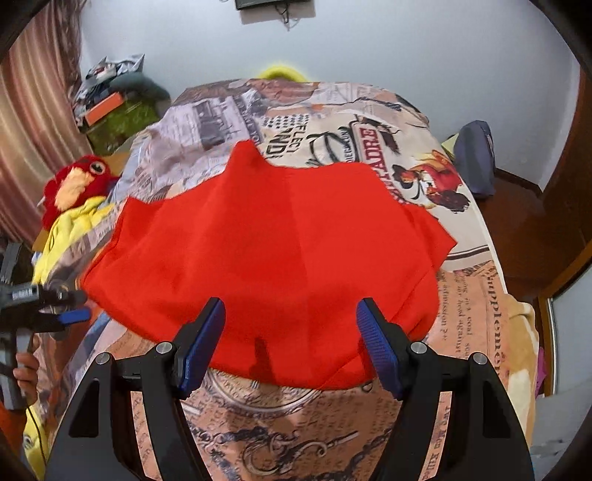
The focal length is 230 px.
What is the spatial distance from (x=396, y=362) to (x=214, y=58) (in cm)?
158.6

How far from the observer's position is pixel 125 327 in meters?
0.196

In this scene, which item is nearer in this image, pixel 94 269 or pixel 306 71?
pixel 94 269

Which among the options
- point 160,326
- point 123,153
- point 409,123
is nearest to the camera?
point 160,326

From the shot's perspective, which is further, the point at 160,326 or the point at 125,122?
the point at 125,122

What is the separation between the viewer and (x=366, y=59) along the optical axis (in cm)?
85.8

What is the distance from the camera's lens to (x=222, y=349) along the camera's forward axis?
6.31 inches

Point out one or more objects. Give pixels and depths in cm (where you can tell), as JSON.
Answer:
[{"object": "newspaper-print bedspread", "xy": [333, 121], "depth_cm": 40.4}, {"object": "red garment", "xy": [265, 255]}]

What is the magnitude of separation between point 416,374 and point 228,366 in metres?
0.146

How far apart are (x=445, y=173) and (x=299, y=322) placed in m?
0.402

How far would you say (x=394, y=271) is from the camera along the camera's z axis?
0.545ft

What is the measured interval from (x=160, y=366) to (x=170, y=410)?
0.82 inches

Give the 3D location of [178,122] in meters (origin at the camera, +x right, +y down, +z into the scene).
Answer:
(-0.274, -0.303, 0.455)

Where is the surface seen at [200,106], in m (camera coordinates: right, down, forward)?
(-0.229, -0.359, 0.477)

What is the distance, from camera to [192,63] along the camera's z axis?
3.341ft

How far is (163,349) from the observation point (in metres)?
0.069

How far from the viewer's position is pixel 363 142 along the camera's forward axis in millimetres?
378

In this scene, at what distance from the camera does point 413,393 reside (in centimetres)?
4.9
